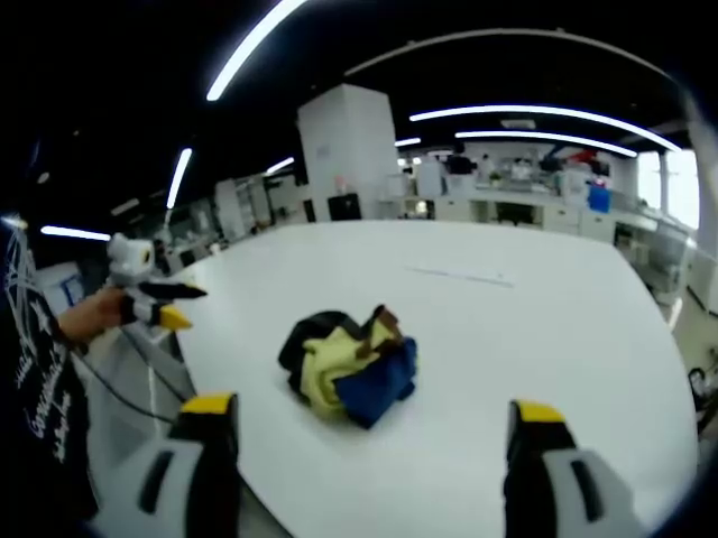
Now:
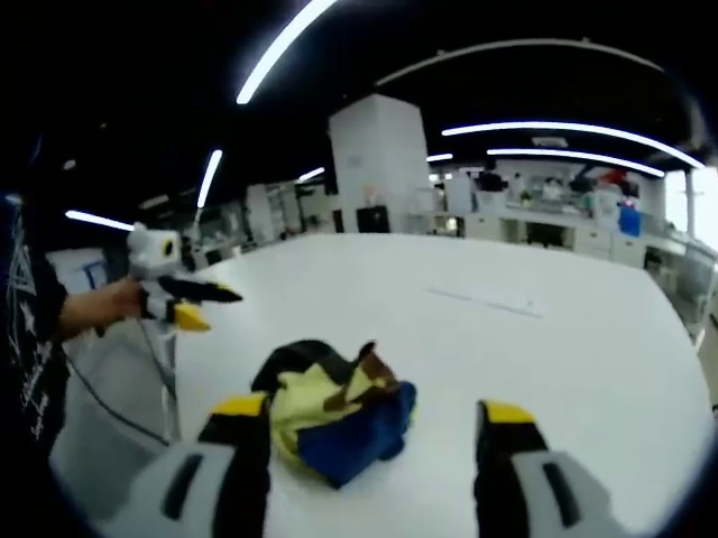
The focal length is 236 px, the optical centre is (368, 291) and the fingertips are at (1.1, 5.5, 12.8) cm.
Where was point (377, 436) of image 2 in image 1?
[393, 380]
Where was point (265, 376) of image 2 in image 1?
[291, 346]
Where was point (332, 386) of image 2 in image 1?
[354, 341]
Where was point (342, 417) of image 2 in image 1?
[366, 366]
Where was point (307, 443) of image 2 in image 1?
[343, 388]
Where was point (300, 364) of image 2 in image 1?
[321, 332]
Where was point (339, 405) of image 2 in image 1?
[366, 353]
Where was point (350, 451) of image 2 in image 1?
[374, 394]
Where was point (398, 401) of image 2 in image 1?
[405, 352]
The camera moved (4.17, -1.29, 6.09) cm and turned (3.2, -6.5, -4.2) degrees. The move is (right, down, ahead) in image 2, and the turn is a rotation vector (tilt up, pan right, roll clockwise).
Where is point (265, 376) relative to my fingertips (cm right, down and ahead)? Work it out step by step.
Match in image 1: (291, 346)
Lens distortion: too large to triangulate
Depth ≈ 24.2 cm
Right of the camera ≈ -11.9 cm
Down from the camera ≈ 9.8 cm
Offset = (right, down, depth) − fingertips = (-11.9, 9.8, 24.2) − (1.1, 5.5, 12.8) = (-13.0, 4.3, 11.4) cm
Is that point where the fingertips would close? no
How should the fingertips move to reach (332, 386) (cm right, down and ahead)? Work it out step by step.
Match in image 1: (354, 341)
Lens distortion: small
Corrected for the turn = (354, 341) rotated by (-3.2, 6.5, 4.2) degrees = (377, 355)
Shift in x = 377 − 332 = 45 px
Pixels from centre = 377 − 368 = 9 px
Depth = (focal length × move right − pixels from centre × move ahead) / shift = (236 × 4.17 − 9 × 6.09) / 45 = (984.12 − 54.81) / 45 = 929.31 / 45 = 20.7 cm
Right of the camera ≈ -3.3 cm
Down from the camera ≈ 8.9 cm
Offset = (right, down, depth) − fingertips = (-3.3, 8.9, 20.7) − (1.1, 5.5, 12.8) = (-4.4, 3.4, 7.9) cm
Is that point where the fingertips would close? no
